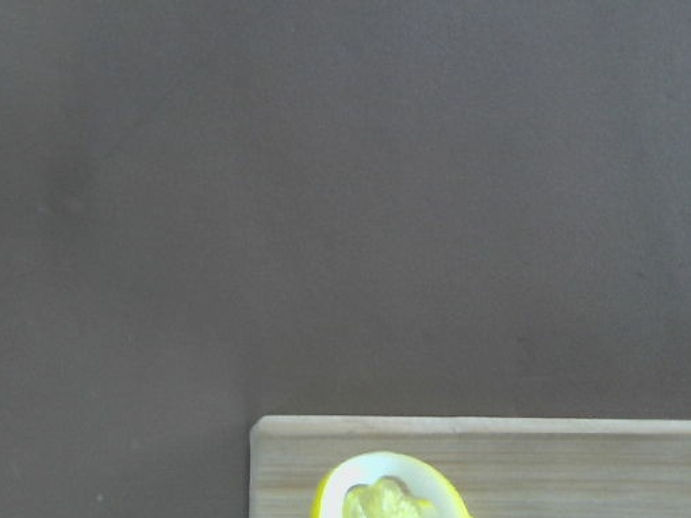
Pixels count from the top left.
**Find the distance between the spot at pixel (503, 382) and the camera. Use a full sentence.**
Looking through the camera, the spot at pixel (503, 382) is about 21.7 centimeters away.

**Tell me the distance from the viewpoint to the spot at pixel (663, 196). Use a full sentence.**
In camera coordinates, the spot at pixel (663, 196) has a depth of 21.9 centimeters.

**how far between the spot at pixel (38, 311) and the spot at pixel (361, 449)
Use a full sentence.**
The 3D distance between the spot at pixel (38, 311) and the spot at pixel (361, 449) comes to 12.5 centimeters.

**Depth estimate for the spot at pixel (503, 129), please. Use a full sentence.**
The estimated depth of the spot at pixel (503, 129) from the camera is 22.2 centimeters.

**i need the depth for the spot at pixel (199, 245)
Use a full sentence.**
The spot at pixel (199, 245) has a depth from the camera of 22.4 centimeters.

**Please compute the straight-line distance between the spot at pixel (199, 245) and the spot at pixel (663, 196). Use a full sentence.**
As the crow flies, the spot at pixel (199, 245) to the spot at pixel (663, 196) is 16.4 centimeters.

